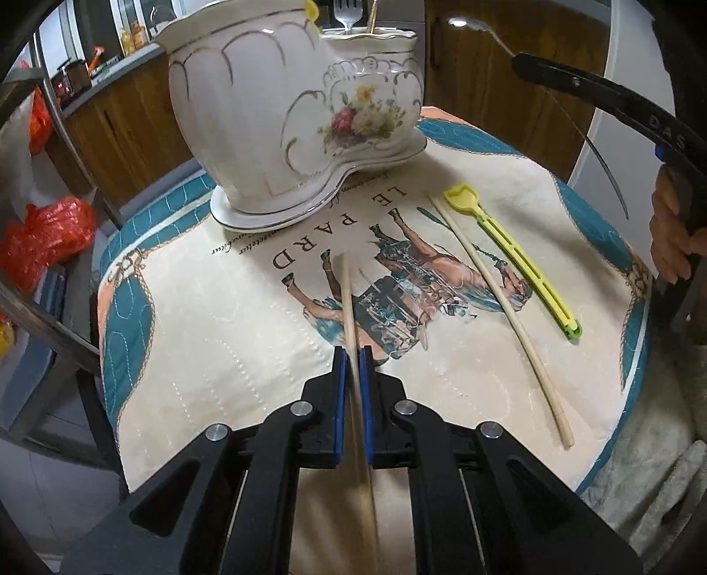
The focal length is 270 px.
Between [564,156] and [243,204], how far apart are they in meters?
0.592

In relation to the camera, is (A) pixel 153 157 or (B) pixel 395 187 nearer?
(B) pixel 395 187

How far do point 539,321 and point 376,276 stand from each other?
10.0cm

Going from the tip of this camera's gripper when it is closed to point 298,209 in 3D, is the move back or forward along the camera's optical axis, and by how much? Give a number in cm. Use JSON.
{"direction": "forward", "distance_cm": 2.9}

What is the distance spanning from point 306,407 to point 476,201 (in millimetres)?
176

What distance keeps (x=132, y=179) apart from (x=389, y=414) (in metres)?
1.594

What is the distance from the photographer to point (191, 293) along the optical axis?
15.6 centimetres

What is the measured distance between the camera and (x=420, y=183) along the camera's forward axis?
0.659 feet

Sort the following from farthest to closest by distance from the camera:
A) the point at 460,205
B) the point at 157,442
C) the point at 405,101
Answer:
the point at 460,205
the point at 405,101
the point at 157,442

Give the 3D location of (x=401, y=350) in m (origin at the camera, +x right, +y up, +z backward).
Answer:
(0.025, -0.029, -0.129)

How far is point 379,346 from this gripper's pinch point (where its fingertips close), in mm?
16

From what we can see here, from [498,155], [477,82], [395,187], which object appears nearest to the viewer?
[395,187]

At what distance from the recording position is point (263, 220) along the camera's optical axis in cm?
16.0

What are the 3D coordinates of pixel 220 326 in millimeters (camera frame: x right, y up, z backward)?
(-74, -21, -142)

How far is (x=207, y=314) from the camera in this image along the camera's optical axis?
147 mm

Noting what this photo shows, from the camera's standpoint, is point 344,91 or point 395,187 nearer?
point 344,91

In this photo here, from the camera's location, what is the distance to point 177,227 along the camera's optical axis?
7.41 inches

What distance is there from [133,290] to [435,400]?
21.5 cm

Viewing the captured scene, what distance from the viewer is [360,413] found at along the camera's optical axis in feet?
0.366

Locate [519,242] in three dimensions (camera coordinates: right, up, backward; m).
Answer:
(0.117, 0.033, -0.160)

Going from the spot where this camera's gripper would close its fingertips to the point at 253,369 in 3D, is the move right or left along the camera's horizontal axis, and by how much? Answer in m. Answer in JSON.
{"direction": "left", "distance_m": 0.048}

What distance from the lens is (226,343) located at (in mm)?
136

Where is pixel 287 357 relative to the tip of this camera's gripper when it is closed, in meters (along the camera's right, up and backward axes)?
(-0.031, 0.001, -0.001)

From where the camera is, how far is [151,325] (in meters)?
0.144

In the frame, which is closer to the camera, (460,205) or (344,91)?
(344,91)

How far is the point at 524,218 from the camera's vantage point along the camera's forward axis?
6.79 inches
